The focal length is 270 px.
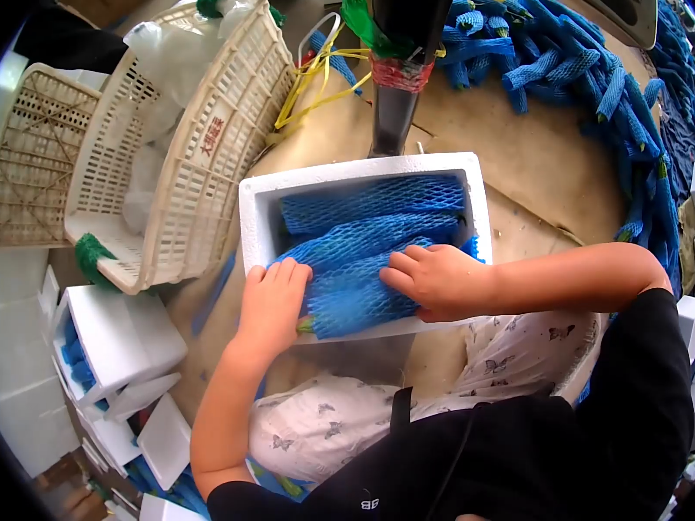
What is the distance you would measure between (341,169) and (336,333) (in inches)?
8.07

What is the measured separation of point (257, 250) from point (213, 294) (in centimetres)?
29.8

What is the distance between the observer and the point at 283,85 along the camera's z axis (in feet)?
1.730

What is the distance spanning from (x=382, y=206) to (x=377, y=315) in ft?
0.470

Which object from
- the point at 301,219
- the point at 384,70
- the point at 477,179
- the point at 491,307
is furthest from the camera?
the point at 301,219

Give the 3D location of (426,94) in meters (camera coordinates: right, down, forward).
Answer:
(0.188, -0.405, 0.537)

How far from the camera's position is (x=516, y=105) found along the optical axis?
1.618 ft

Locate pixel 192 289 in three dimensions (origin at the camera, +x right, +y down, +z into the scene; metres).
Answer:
(-0.391, 0.074, 0.588)

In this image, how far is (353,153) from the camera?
587mm

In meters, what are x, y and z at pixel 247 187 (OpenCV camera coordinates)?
(-0.139, -0.099, 0.340)

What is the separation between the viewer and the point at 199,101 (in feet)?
1.035

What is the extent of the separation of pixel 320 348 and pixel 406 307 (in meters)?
0.313

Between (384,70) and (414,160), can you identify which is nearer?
(384,70)

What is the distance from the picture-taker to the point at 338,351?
22.02 inches

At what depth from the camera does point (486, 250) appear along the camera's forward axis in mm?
322

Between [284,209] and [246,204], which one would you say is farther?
[284,209]

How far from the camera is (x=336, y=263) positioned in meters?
0.354

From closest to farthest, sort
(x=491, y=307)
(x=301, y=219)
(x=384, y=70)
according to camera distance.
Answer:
(x=384, y=70)
(x=491, y=307)
(x=301, y=219)

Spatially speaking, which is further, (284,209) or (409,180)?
(284,209)

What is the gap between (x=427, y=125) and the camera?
544 millimetres

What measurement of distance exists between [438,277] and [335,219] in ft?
0.535

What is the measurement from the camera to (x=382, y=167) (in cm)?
32.8

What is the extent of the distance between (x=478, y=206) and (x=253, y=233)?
30.4 cm
